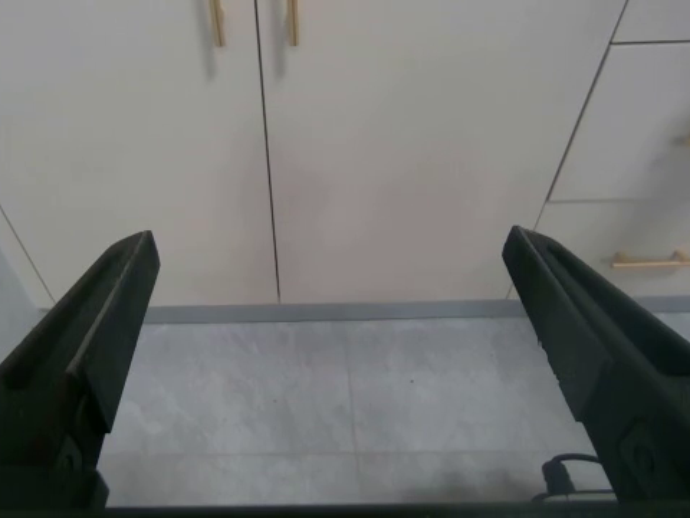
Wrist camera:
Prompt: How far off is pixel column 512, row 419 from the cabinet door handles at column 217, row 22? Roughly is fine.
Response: 77 centimeters

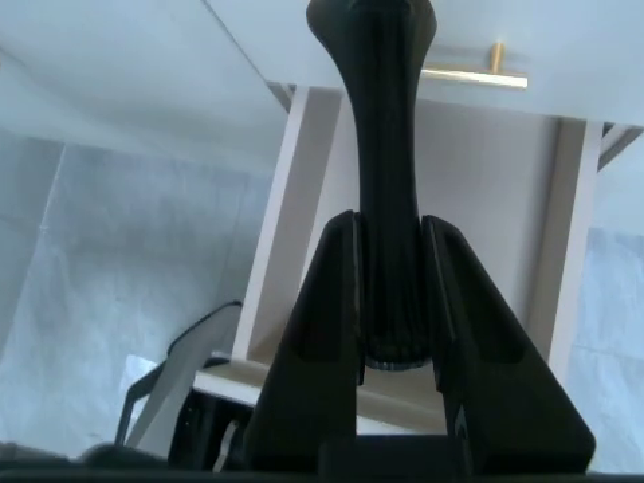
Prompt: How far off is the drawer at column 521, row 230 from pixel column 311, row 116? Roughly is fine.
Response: 33 centimeters

